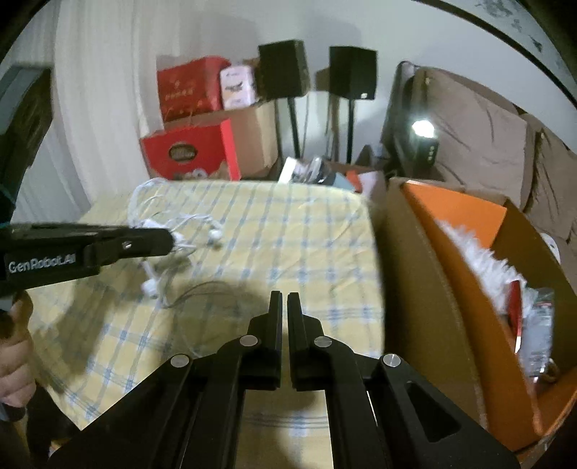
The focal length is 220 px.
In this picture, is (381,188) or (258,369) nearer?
(258,369)

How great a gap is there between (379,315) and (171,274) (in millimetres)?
221

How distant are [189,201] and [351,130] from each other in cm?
76.3

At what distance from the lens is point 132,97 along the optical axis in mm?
489

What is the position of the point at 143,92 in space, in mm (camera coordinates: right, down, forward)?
(-496, -525, 546)

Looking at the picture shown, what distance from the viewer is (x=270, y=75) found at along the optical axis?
60.8 centimetres

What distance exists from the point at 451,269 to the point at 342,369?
0.413ft

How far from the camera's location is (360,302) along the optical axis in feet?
0.617

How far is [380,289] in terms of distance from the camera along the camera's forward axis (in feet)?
0.666

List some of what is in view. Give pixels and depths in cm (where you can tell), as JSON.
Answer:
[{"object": "earbud", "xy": [149, 287]}, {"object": "open cardboard box", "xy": [450, 288], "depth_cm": 12.3}]

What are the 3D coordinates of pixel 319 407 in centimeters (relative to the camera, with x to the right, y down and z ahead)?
(2.6, 11.9, 12.3)

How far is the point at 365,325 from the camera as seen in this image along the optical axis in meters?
0.170

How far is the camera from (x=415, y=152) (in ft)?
1.529

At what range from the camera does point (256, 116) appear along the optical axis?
631 millimetres

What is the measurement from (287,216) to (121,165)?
0.573 m

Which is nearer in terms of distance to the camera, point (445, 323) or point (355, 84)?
point (445, 323)

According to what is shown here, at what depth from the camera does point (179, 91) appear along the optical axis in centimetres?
56.9

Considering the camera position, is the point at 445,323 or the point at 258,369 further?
the point at 445,323
